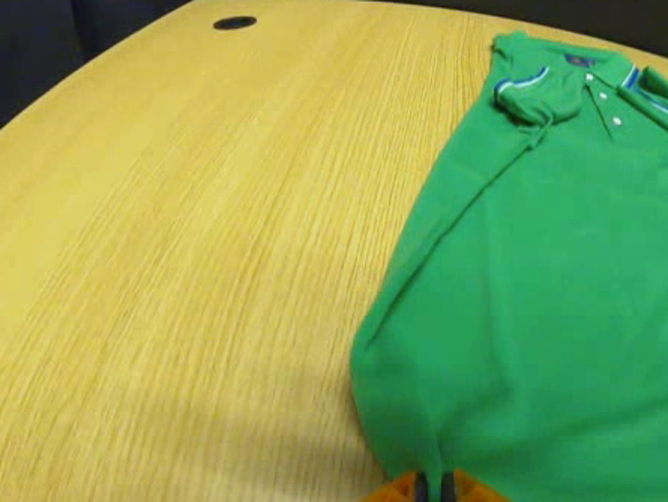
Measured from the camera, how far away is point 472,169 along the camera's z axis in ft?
0.968

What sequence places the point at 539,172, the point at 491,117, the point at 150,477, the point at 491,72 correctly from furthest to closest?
the point at 491,72, the point at 491,117, the point at 539,172, the point at 150,477

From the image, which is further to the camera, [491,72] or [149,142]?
[491,72]

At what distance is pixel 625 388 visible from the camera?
0.179 metres

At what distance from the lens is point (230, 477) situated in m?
0.167

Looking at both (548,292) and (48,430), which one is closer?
(48,430)

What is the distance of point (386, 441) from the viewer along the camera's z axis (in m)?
0.171

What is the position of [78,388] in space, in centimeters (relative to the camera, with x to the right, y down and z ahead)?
(-12.5, 6.8, 19.7)

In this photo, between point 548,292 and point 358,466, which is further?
point 548,292

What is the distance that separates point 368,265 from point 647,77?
0.406 meters

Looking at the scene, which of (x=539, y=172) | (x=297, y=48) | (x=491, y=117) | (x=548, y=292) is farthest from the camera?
(x=297, y=48)

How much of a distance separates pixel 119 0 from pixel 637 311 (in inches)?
34.74

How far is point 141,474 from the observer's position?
0.168 meters

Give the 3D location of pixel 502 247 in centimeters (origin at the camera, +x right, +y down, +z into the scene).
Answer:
(9.0, -0.3, 24.7)

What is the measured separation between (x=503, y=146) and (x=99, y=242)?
27.1cm

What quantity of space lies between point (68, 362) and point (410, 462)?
17.0 cm

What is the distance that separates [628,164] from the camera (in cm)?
30.0

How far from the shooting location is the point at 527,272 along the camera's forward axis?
9.16 inches

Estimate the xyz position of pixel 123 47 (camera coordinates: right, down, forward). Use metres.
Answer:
(-0.272, -0.282, 0.504)

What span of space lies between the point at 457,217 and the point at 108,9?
0.778m

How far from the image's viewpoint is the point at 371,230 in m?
0.260

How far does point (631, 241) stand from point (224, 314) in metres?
0.232

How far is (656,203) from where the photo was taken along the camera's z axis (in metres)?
0.269
